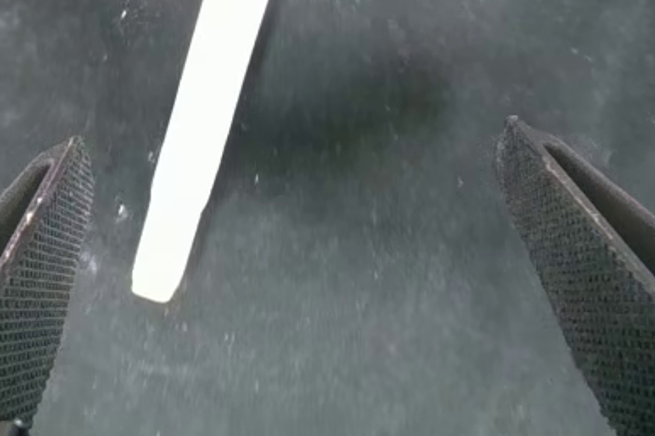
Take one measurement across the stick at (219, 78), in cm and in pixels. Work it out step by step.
Real size ≈ 1.7 cm
Edges: (184, 68), (242, 85)
Apparent size = √((242 - 184)² + (85 - 68)²) = 60 px
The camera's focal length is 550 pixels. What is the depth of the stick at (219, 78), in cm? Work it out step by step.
Depth = focal length · real size / apparent size = 550 · 1.7 / 60 = 15.6 cm
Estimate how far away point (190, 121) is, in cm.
15.1
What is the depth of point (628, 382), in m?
0.08
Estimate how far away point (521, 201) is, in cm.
11.0
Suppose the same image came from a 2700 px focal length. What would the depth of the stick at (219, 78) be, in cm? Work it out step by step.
Depth = focal length · real size / apparent size = 2700 · 1.7 / 60 = 76.5 cm
